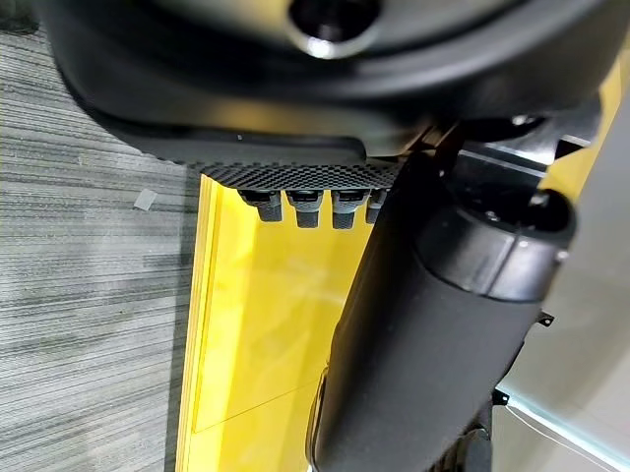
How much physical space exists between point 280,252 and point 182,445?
1.515 feet

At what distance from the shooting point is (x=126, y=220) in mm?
556

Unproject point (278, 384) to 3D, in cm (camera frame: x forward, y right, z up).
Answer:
(72.0, -12.8, -33.3)

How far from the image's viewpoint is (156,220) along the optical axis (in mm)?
587

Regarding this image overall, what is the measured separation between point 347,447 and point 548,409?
1.144 m

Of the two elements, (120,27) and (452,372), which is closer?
(120,27)

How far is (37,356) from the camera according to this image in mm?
533

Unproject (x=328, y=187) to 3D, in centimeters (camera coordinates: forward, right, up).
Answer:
(10.7, -0.1, 2.2)

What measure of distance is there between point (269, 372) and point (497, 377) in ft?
2.282

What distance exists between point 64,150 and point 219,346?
41.6 centimetres

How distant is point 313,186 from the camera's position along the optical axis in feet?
0.339

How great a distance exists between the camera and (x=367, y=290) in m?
0.067

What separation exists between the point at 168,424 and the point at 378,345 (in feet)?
3.045

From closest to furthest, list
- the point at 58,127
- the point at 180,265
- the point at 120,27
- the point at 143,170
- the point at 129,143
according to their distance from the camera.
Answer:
the point at 120,27, the point at 129,143, the point at 58,127, the point at 143,170, the point at 180,265

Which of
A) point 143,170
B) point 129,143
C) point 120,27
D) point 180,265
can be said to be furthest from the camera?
point 180,265

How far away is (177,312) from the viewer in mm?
677

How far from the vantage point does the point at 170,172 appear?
0.578 meters

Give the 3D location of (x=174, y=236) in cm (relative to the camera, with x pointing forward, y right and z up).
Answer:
(61.9, -32.5, 2.3)

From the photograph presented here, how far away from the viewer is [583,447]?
846 millimetres

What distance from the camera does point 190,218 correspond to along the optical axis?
2.057ft

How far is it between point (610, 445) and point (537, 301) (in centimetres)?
118.9

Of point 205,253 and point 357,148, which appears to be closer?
point 357,148

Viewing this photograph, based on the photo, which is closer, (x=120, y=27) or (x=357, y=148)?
(x=120, y=27)
